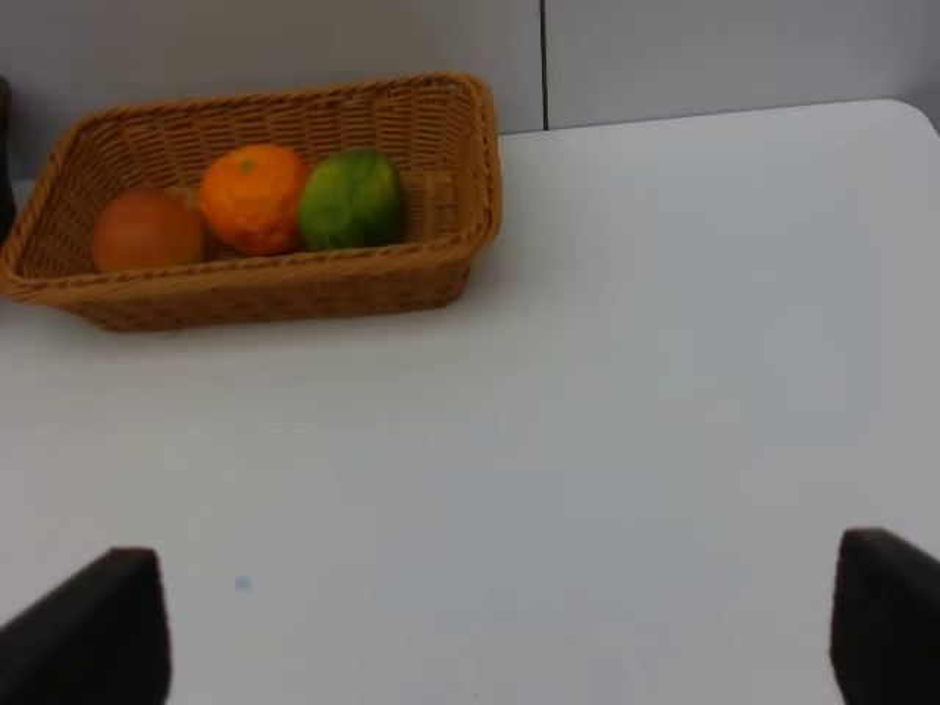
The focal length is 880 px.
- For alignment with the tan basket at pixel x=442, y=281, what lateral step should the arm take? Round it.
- Left: 2 centimeters.
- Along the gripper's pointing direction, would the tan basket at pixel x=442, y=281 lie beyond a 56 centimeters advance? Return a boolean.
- False
